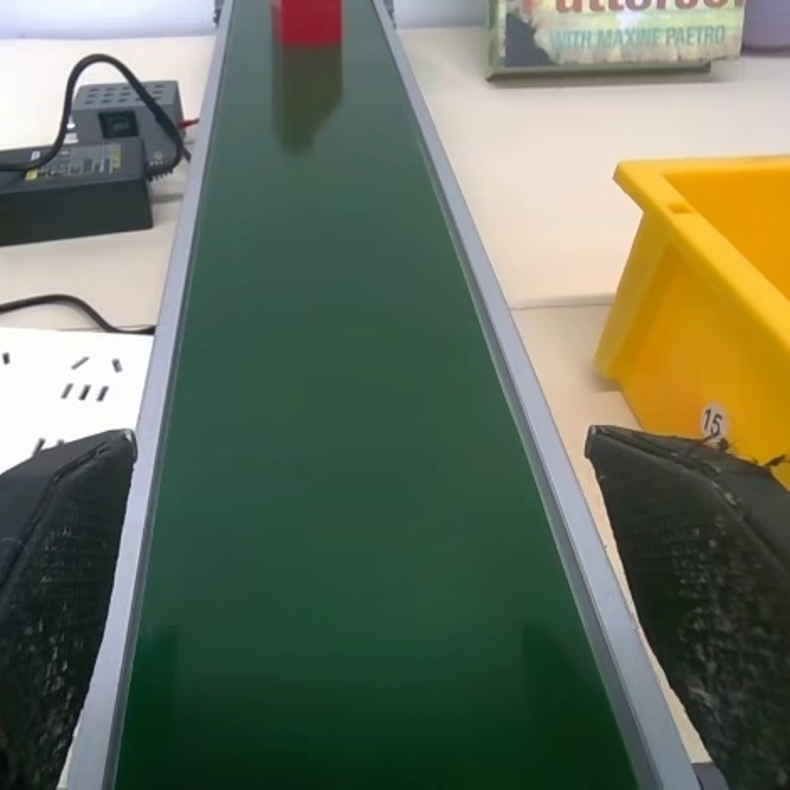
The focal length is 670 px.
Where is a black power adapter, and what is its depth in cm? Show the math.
Position in the image: (91, 192)
Opposite edges: (55, 157), (65, 237)
Span in pixels = sqrt((65 - 55)**2 + (237 - 157)**2) = 81 px
Physical span ~ 4.5 cm
Distance = focal length * physical span / span in pixels = 670 * 4.5 / 81 = 37.2 cm
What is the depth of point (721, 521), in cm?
7.0
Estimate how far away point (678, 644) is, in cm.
7.9
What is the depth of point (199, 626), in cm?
12.4
